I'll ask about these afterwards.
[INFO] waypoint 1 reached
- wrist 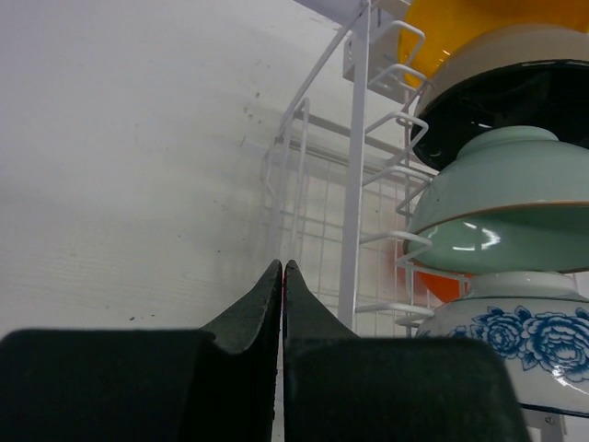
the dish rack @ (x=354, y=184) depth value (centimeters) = 21.7
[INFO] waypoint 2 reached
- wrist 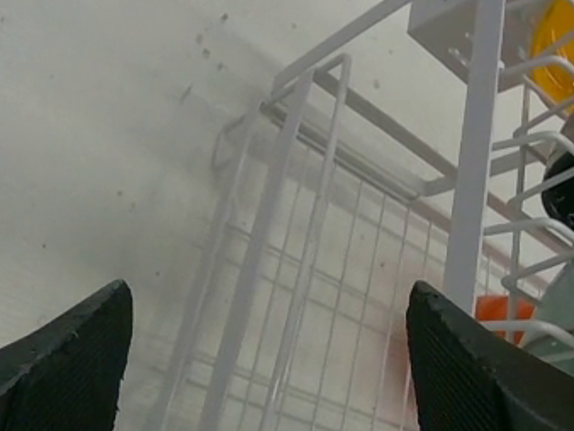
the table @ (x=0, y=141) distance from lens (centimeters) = 38.1
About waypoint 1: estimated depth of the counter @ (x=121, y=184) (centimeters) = 38.8
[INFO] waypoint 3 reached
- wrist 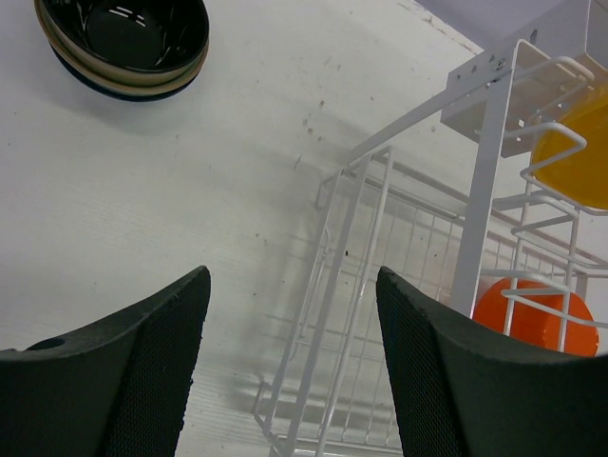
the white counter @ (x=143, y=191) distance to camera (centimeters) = 34.3
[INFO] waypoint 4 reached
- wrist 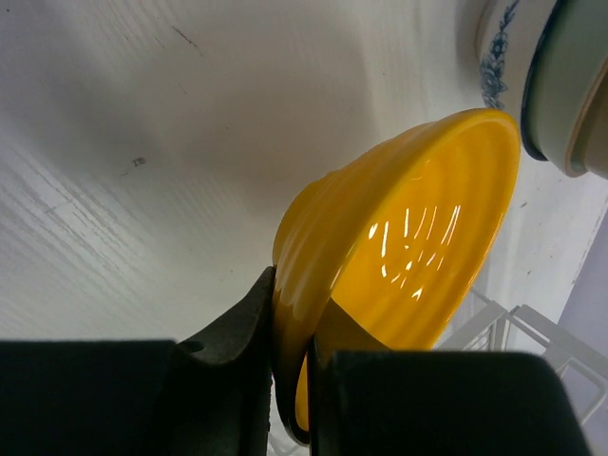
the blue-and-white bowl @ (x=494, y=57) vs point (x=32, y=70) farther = blue-and-white bowl @ (x=494, y=57)
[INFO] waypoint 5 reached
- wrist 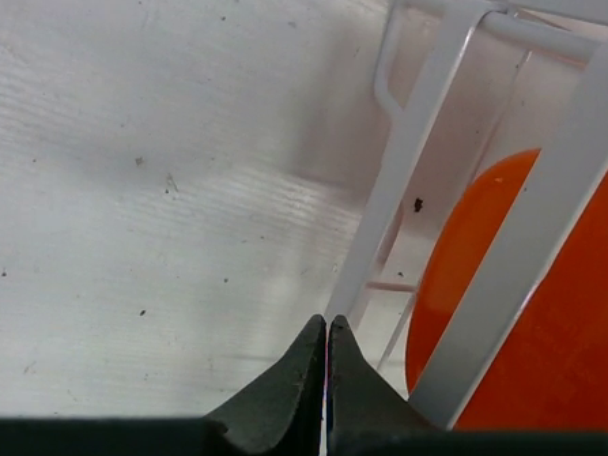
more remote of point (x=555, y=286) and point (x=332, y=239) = point (x=332, y=239)
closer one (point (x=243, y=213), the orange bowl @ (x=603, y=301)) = orange bowl @ (x=603, y=301)
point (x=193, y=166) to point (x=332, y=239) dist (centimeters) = 6.1
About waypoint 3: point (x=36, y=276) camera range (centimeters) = 30.5
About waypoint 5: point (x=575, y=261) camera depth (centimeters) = 10.6
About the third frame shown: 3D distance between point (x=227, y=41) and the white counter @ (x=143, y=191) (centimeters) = 18.1
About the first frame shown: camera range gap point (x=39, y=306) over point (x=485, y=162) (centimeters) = 15.8
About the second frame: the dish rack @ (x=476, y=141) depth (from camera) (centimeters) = 25.7
